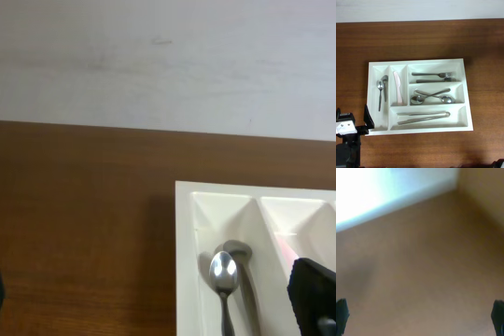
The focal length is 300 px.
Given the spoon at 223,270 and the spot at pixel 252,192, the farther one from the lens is the spot at pixel 252,192.
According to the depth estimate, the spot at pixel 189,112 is 605 millimetres from the camera.
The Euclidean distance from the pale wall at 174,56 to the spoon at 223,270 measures 402 millimetres.
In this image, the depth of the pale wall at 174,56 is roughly 555 millimetres.
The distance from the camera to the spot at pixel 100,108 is 606 millimetres.
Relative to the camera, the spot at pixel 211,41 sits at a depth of 541 millimetres.
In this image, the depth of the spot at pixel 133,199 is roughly 415 millimetres.
